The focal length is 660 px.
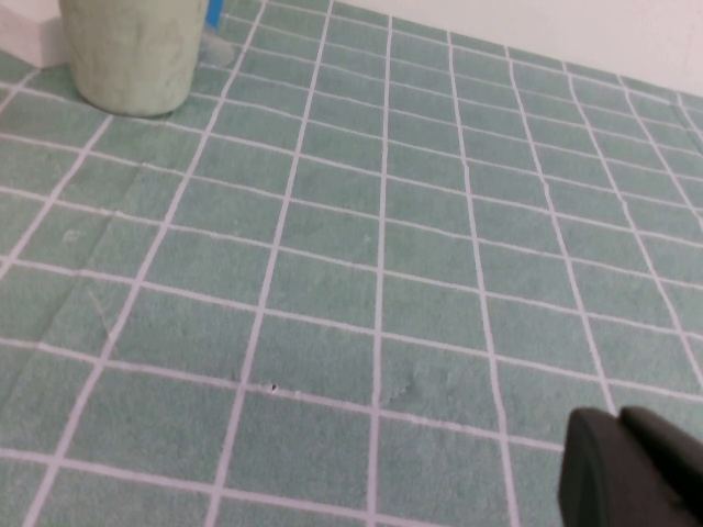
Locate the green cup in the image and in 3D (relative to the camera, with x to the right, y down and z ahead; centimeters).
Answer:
(133,56), at (-10.1, -10.5, 32.3)

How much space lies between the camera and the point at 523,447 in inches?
9.56

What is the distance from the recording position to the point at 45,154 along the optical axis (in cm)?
30.9

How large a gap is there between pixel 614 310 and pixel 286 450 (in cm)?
18.3

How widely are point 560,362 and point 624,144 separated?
24.7 centimetres

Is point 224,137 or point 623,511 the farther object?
point 224,137

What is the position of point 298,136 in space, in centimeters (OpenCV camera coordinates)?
(-2.6, -7.7, 37.5)

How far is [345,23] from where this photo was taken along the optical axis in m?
0.514

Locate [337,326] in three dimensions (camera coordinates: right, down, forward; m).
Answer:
(-0.002, 0.022, 0.268)

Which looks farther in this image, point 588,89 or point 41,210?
point 588,89

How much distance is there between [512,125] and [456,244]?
0.513 ft

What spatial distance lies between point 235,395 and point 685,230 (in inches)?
11.64

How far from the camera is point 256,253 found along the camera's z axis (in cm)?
29.1

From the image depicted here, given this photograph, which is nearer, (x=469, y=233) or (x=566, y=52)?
(x=469, y=233)

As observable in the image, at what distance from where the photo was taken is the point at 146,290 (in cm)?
25.9

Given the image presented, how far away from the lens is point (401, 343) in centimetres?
27.0

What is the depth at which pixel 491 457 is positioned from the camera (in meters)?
0.236

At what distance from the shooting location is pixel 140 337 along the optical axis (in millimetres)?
241
